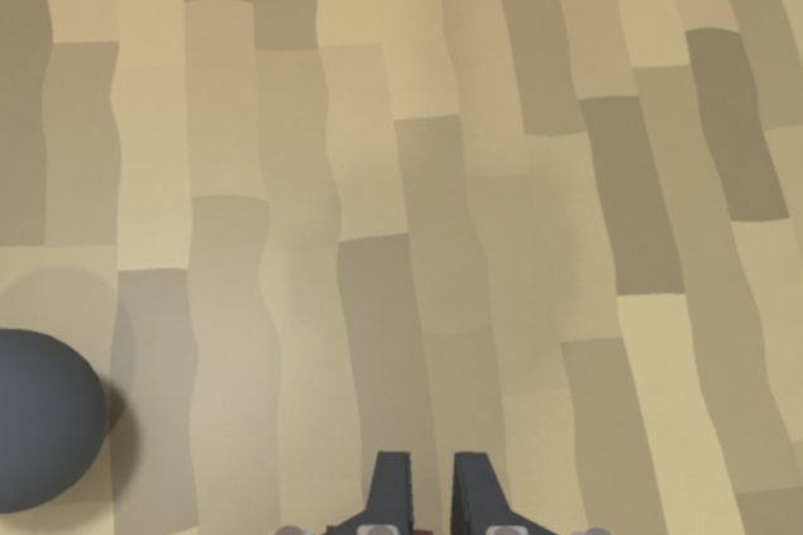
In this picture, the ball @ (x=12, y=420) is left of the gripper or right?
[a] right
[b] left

[b]

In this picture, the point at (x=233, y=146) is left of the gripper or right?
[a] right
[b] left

[b]

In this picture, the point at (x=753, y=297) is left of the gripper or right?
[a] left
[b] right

[b]

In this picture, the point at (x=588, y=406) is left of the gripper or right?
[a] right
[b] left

[a]

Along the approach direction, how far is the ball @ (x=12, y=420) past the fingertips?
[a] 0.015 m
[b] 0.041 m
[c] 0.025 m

[b]

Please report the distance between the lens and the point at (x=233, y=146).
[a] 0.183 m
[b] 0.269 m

[b]

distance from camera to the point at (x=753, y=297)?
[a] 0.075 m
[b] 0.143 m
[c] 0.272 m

[c]

